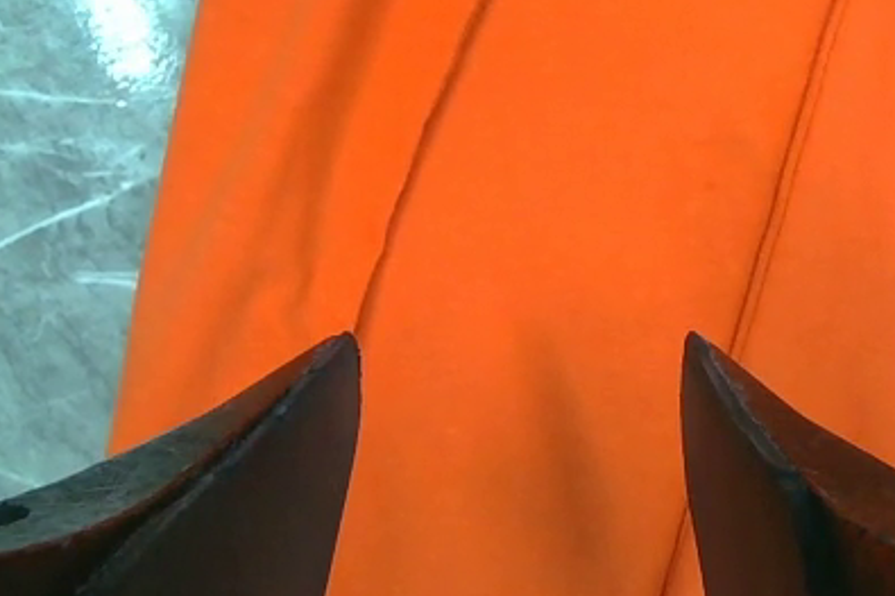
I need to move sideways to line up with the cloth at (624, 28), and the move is 0.026m to the right.
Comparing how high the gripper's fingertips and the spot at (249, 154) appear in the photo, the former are lower.
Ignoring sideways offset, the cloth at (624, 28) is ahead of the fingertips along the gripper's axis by 0.129m.
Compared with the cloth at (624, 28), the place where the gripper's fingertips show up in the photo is lower.
